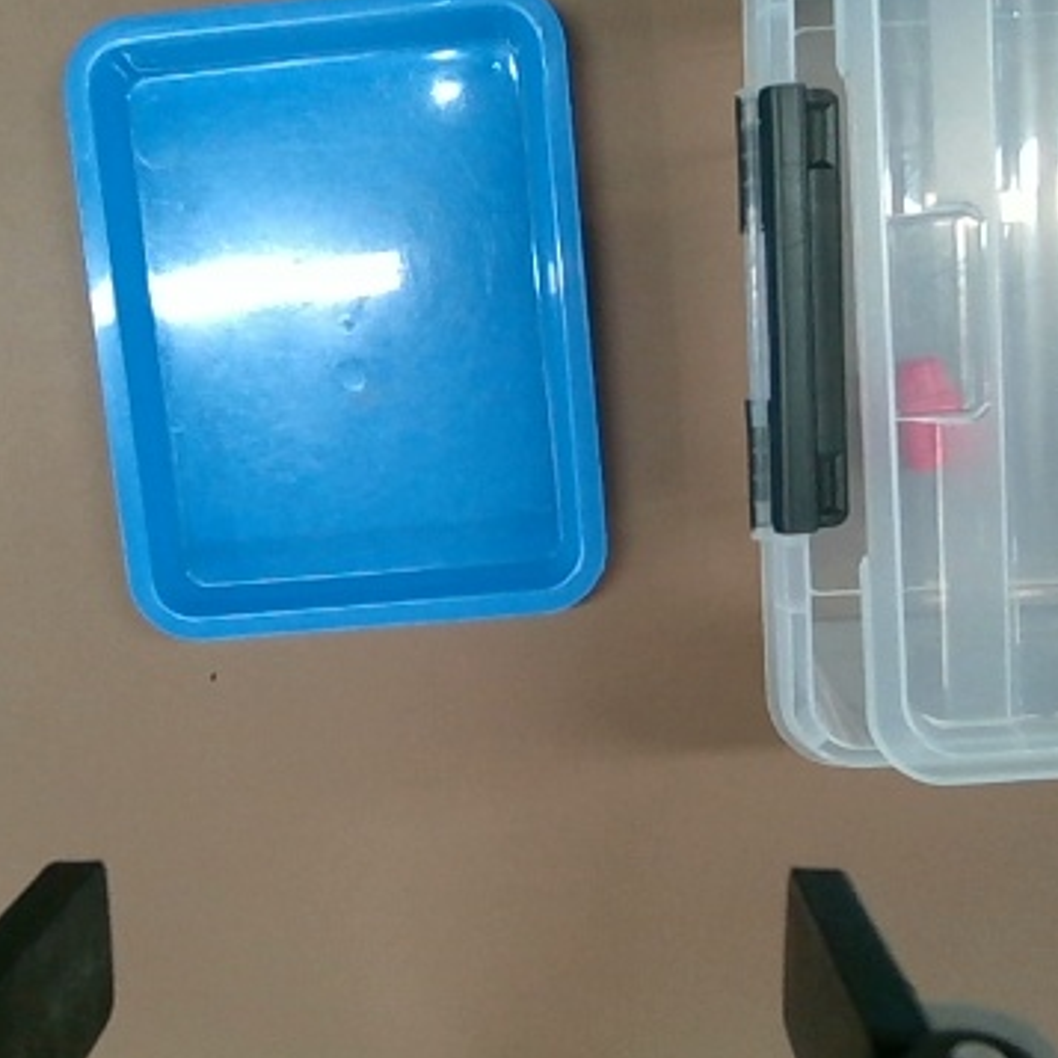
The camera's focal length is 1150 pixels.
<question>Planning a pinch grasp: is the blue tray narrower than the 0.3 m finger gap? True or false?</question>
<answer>True</answer>
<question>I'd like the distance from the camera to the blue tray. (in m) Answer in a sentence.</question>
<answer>The distance from the camera to the blue tray is 0.625 m.</answer>
